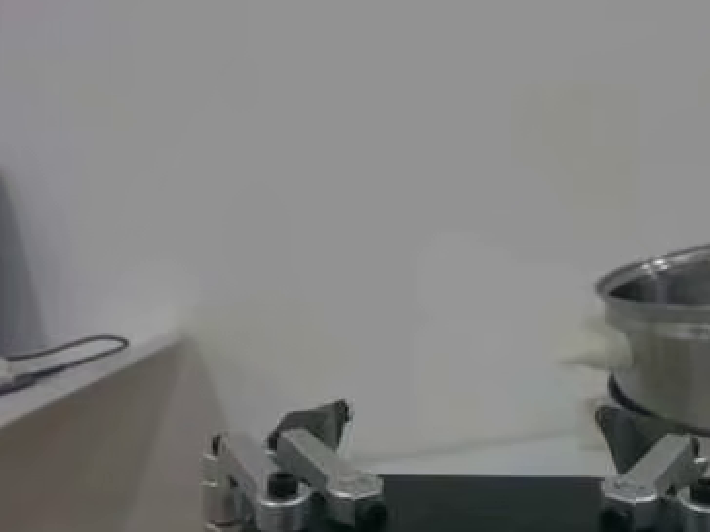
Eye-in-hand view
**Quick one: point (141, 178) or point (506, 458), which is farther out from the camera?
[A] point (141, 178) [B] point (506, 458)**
A

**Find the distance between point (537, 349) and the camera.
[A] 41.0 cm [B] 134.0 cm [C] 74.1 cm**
C

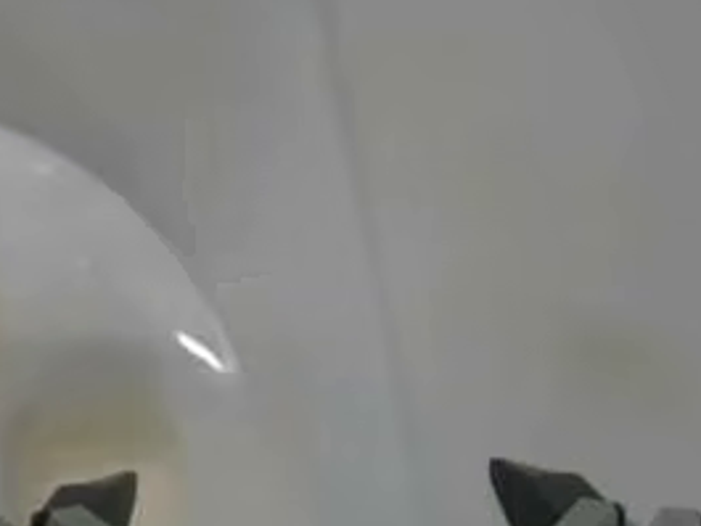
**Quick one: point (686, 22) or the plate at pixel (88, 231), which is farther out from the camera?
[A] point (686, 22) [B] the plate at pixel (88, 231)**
A

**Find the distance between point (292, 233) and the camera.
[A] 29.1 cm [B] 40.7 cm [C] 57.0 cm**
C

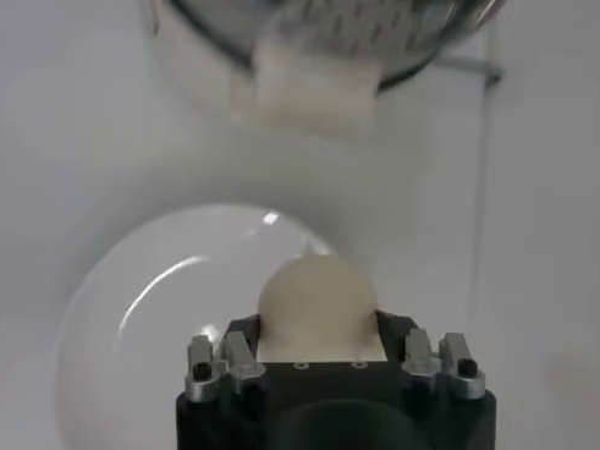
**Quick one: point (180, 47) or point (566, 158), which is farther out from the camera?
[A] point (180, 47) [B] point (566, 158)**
B

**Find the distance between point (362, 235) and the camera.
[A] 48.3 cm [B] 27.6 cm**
A

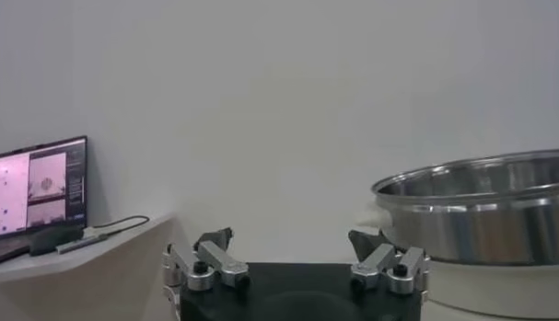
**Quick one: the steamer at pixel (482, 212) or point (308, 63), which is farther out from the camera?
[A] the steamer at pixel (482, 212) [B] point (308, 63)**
B

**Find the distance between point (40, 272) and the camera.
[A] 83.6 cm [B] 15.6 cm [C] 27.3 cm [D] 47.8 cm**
D

